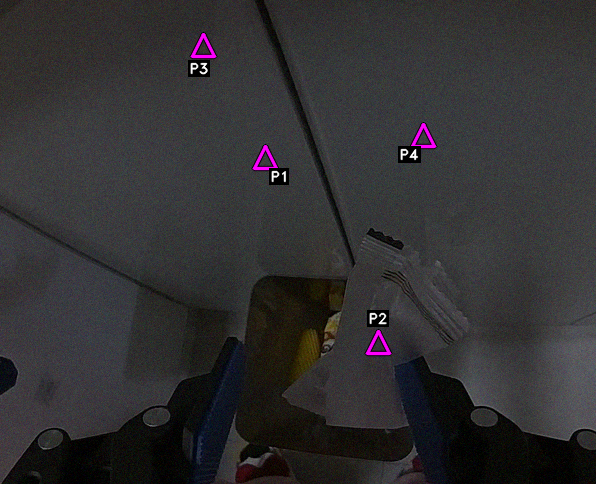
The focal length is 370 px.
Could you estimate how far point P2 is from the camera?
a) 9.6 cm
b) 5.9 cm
a)
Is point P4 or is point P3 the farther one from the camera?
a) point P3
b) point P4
b)
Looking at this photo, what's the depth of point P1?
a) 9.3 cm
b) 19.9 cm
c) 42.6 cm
b)
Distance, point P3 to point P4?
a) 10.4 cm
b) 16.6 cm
a)
